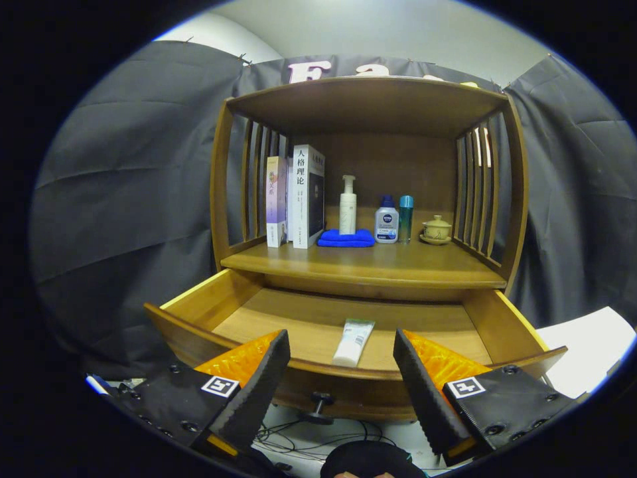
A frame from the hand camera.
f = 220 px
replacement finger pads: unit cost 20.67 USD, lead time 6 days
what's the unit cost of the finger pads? 20.67 USD
How far away does the lidded cup at [436, 230] sit from the point where this was shot (metres)? about 0.495 m
Is pixel [318, 374] nearer the camera than the folded blue cloth at [346, 238] is? Write 1 for yes and 0 for no. 1
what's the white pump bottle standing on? a folded blue cloth
Give me the range from the camera to the white pump bottle at [348, 206]. Use metres. about 0.550 m
What's nearer the camera in this picture, the white tube at [353, 341] or pixel [272, 194]? the white tube at [353, 341]
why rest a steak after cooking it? Resting helps the meat hold on to its juices when you cut it.
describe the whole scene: A wooden cabinet with an open shelf and slatted sides stands in front of dark grey curtains, seen through a fisheye lens. Books, a few bottles and a lidded cup sit on the shelf, and a tube lies in the pulled-out drawer below. Two black and orange gripper jaws with square markers reach in from the bottom.
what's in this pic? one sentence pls A gripper's two jaws in front of a wooden shelf unit with books, bottles and a lidded cup on it, and an open drawer below.
